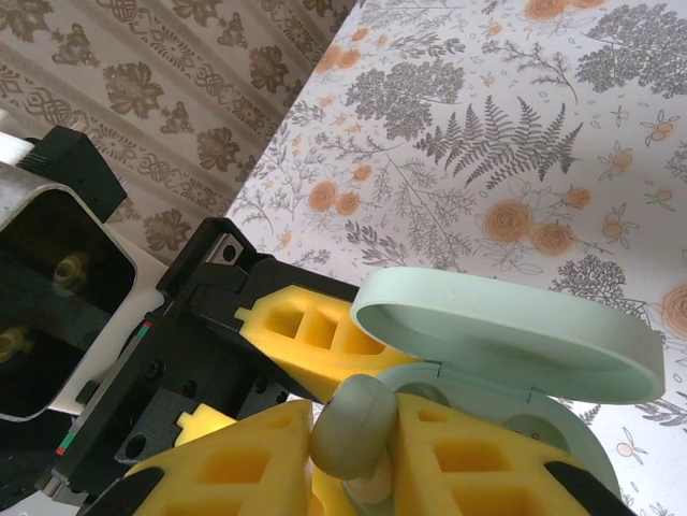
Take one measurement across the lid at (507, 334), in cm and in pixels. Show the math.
True span ≈ 5.4 cm
Edges: (353, 304), (662, 365)
Span in pixels = √((662 − 353)² + (365 − 304)²) = 315 px
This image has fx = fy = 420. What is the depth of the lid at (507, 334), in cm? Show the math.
Depth = focal length × true span / span in pixels = 420 × 5.4 / 315 = 7.2 cm
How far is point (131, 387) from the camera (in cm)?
11.7
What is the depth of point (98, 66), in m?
0.480
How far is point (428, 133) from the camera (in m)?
0.446
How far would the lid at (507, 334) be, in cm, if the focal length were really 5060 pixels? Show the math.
Depth = focal length × true span / span in pixels = 5060 × 5.4 / 315 = 86.7 cm
